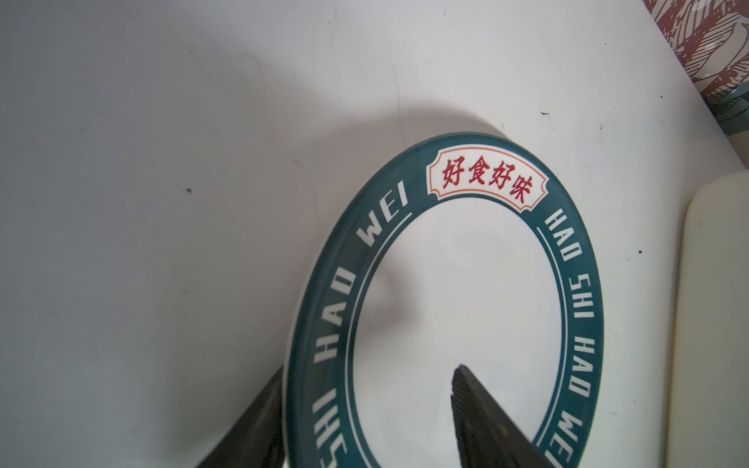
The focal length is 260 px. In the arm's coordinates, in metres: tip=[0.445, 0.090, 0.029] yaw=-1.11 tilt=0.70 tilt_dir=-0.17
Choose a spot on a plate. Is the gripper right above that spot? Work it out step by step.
Plate: at (453, 275)
Where the gripper would land: (356, 367)
Offset right in the image ~ 0.048 m
Offset up in the image ~ 0.032 m
Image right, in the arm's axes = (cos(yaw), sin(yaw)) = (cos(-1.11), sin(-1.11)) = (0.445, -0.896)
Image up, in the arm's axes = (-sin(yaw), cos(yaw)) = (0.896, 0.445)
Move = offset right * image right + offset up * image up = 0.048 * (0.445, -0.896) + 0.032 * (0.896, 0.445) = (0.050, -0.029) m
Target = tip + move = (0.445, 0.090) + (0.050, -0.029) = (0.495, 0.061) m
Length of the move = sqrt(0.050**2 + (-0.029)**2) = 0.058 m
Lined up (within 0.02 m)? 0.058 >= 0.02, so no
